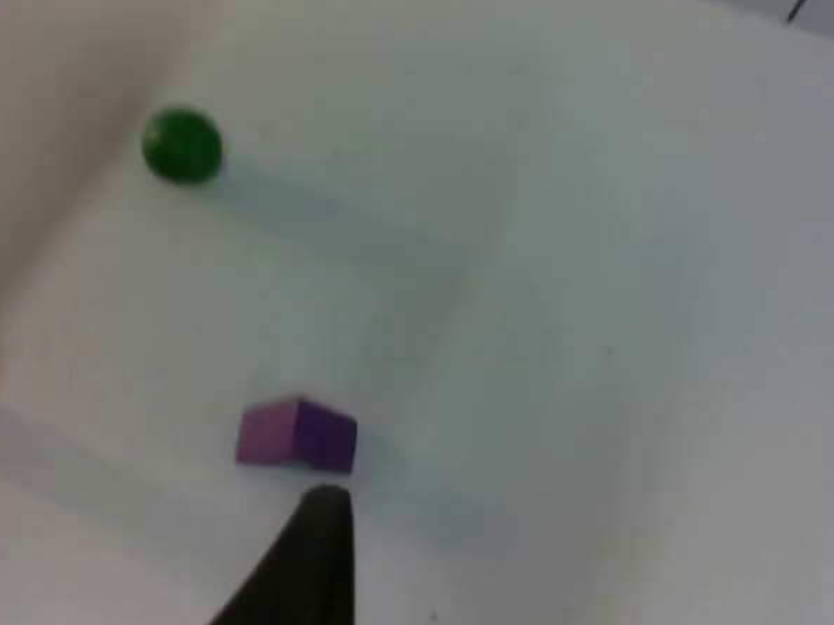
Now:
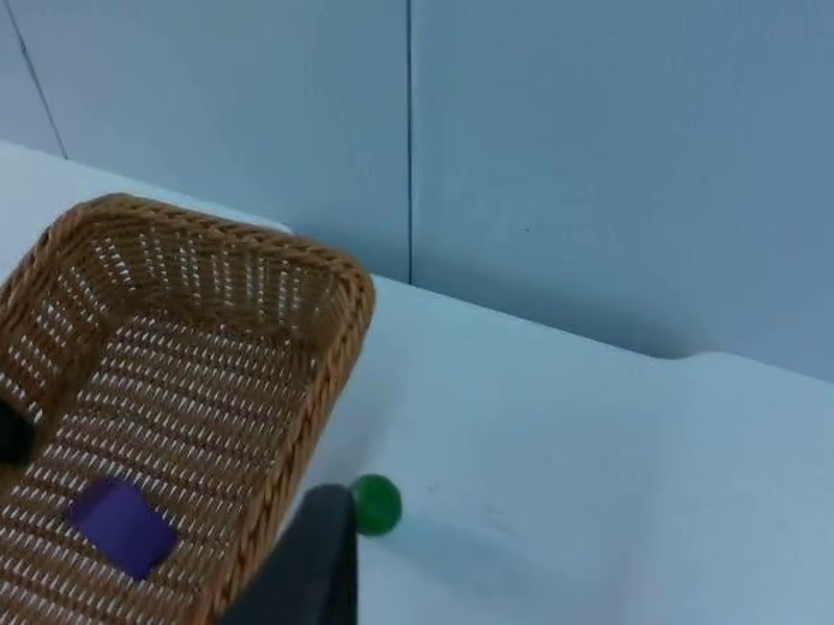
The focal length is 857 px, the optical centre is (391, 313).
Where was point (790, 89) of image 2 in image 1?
out of view
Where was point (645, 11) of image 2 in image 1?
out of view
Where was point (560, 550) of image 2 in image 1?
[424, 203]
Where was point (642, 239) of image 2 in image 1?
out of view
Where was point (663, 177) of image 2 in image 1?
out of view
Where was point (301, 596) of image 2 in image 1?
on the gripper
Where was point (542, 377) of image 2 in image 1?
out of view
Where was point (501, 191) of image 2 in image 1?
out of view
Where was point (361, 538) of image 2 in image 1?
[171, 189]
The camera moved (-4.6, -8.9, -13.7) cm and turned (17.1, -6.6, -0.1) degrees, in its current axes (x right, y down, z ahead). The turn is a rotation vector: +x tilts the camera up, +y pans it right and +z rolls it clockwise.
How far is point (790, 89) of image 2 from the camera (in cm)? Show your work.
In image 1: out of view, so can't triangulate
Estimated depth ~ 55.6 cm
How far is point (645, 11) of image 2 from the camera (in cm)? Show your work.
In image 1: out of view, so can't triangulate
Estimated depth ~ 56.0 cm
